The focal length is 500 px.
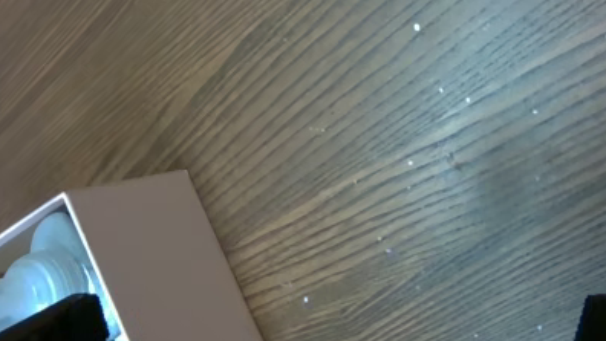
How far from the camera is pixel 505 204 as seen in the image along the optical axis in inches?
10.97

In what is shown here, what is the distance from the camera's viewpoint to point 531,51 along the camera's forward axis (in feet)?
0.859

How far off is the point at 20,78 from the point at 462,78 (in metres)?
0.385

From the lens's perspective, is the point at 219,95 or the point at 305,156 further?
the point at 219,95

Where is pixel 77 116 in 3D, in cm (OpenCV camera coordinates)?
(-18.8, -4.5, 42.5)

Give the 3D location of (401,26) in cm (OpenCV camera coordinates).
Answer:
(6.0, -8.7, 29.3)

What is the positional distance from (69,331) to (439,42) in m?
0.251

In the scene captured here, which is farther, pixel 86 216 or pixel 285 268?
pixel 285 268

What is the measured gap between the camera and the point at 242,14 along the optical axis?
34.2 cm

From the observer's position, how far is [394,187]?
0.307m

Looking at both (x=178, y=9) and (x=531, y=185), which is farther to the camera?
(x=178, y=9)

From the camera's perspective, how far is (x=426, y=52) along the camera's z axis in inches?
11.34

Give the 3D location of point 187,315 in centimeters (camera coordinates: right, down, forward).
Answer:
(-7.1, 9.0, 31.8)

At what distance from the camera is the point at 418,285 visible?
30.8cm

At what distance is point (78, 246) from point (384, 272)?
0.182 m

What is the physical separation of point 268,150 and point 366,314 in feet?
0.416

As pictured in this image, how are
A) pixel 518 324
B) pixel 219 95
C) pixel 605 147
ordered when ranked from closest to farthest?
pixel 605 147 < pixel 518 324 < pixel 219 95

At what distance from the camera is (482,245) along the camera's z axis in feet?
0.943

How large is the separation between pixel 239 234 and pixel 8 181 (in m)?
0.253

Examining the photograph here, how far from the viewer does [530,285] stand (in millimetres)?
278

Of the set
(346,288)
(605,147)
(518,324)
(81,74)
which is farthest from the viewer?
(81,74)

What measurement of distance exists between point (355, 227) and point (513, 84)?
0.130 meters

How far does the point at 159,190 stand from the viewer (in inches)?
13.70
